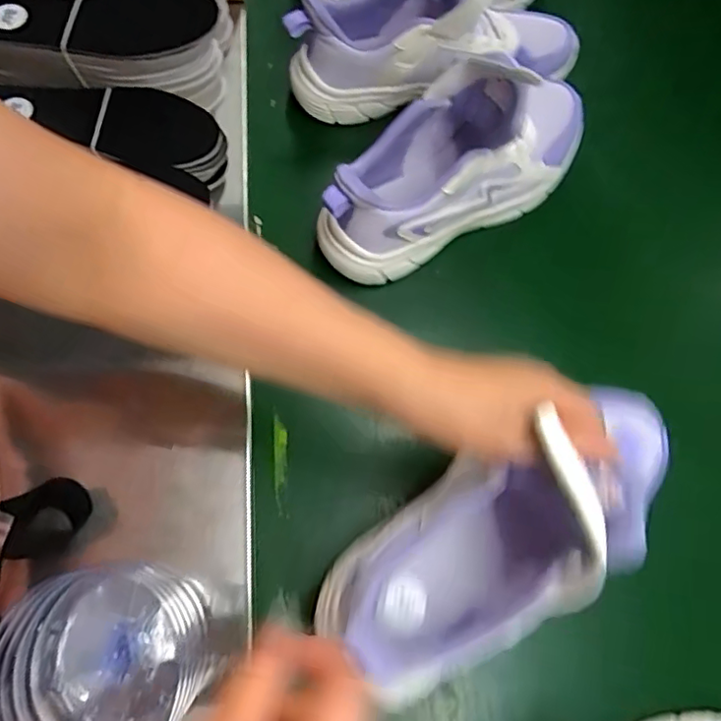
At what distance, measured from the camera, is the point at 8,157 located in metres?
0.224

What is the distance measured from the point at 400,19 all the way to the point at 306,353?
39.0cm

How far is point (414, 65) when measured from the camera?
49.4cm

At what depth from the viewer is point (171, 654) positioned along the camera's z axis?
40.1cm

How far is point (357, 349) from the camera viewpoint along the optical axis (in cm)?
30.2

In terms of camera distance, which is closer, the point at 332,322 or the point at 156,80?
the point at 332,322

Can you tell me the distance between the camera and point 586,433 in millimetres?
317

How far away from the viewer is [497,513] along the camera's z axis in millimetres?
404

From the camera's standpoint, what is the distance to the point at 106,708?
15.42 inches

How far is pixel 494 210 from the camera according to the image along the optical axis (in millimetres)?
507

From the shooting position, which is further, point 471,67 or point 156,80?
point 156,80

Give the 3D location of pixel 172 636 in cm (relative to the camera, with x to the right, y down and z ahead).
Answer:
(-12.4, 17.6, 40.3)

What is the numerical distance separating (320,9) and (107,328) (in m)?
0.336

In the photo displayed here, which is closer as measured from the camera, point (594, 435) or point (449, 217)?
point (594, 435)

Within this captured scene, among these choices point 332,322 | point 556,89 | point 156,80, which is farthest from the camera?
point 556,89

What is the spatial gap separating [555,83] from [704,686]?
498 mm

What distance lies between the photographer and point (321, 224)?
479mm

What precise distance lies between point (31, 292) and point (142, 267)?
52 millimetres

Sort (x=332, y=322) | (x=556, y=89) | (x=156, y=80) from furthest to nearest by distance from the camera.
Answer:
(x=556, y=89)
(x=156, y=80)
(x=332, y=322)

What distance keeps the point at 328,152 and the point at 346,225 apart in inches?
6.30

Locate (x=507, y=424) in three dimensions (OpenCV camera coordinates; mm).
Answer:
(74, 29, 305)

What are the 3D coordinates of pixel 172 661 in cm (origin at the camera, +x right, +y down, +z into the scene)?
(-12.2, 18.9, 40.0)

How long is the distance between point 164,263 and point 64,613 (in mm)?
256
